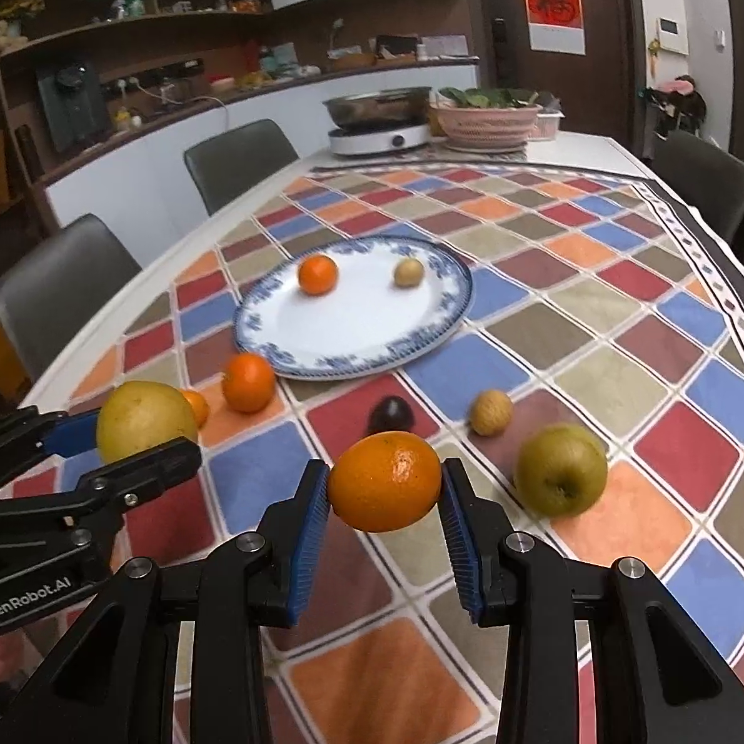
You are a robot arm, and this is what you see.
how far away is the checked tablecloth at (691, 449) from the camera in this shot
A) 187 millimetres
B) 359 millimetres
A)
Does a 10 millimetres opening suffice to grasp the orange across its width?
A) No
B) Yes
A)
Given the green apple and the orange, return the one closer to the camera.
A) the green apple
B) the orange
B)
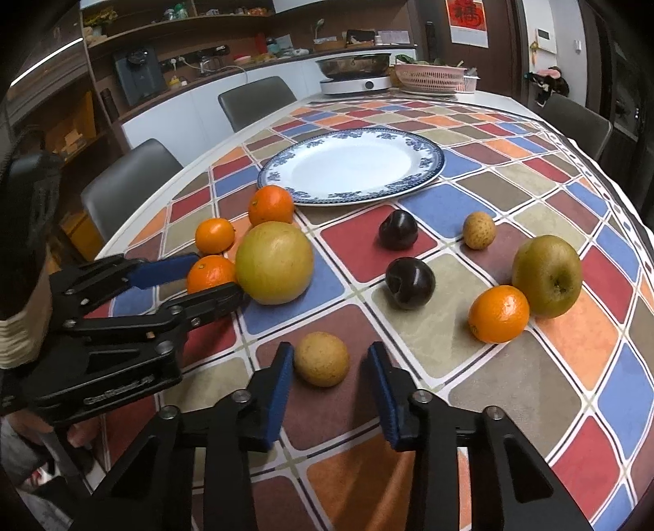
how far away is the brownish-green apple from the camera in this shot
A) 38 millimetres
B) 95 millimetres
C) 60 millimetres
B)
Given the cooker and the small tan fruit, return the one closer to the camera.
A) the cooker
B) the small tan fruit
B)
